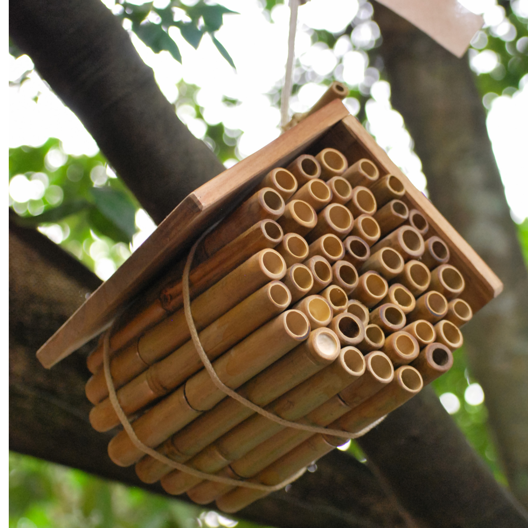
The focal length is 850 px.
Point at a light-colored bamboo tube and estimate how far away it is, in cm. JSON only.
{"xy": [206, 389], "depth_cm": 46.4}
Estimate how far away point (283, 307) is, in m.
0.44
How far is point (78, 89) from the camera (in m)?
0.56
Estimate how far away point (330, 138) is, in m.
0.53
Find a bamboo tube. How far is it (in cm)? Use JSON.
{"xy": [178, 323], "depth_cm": 47.6}
